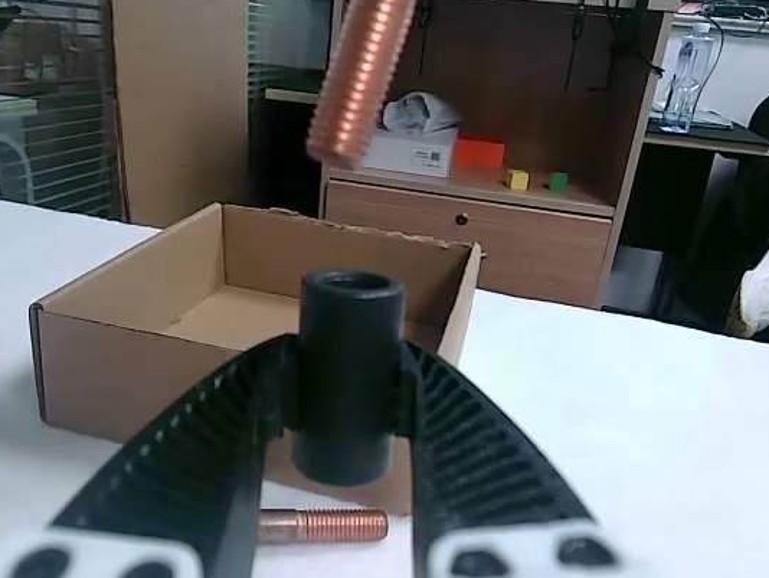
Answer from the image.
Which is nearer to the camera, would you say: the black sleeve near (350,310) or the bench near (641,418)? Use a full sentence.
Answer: When the black sleeve near (350,310) and the bench near (641,418) are compared by distance to the camera, the closer is the black sleeve.
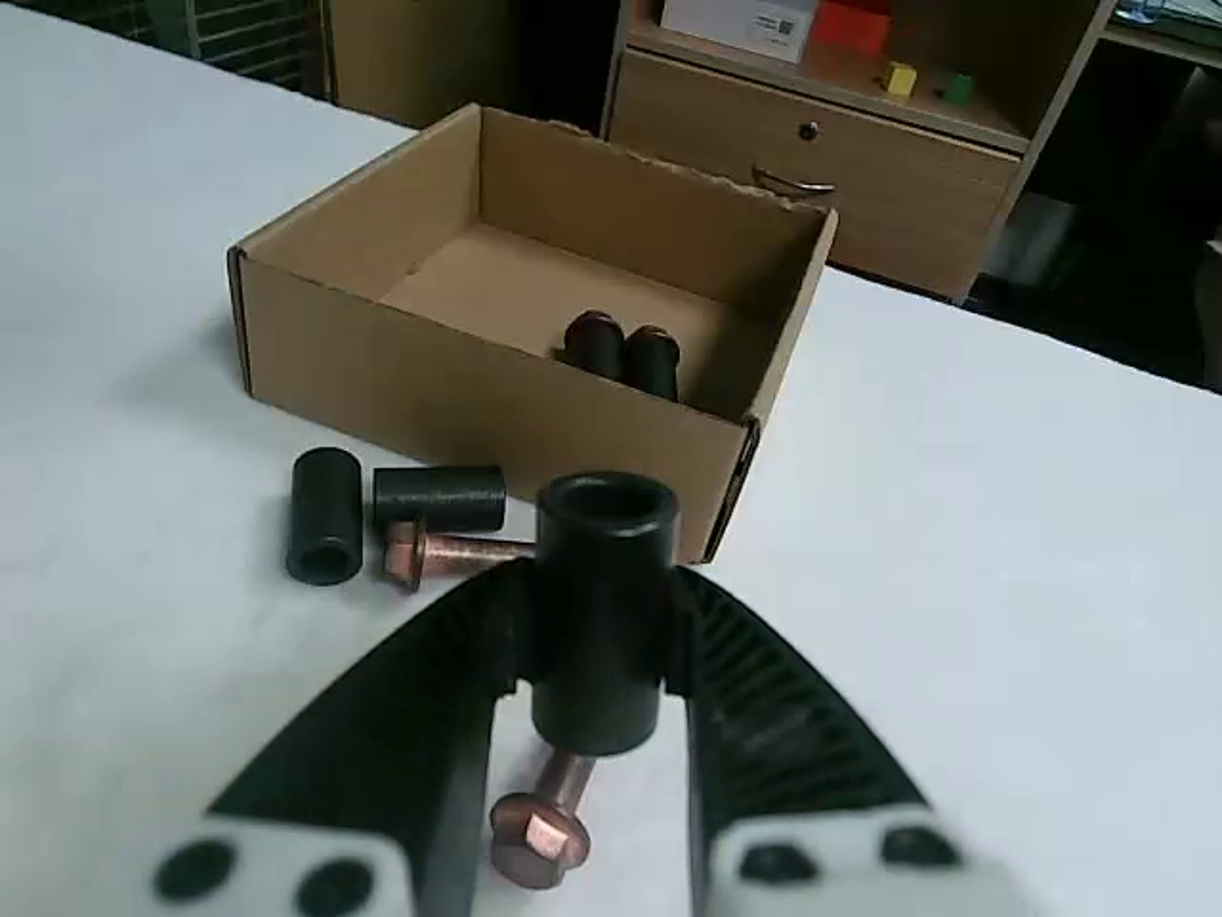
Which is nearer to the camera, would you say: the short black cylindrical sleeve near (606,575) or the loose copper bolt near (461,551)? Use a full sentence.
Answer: When the short black cylindrical sleeve near (606,575) and the loose copper bolt near (461,551) are compared by distance to the camera, the closer is the short black cylindrical sleeve.
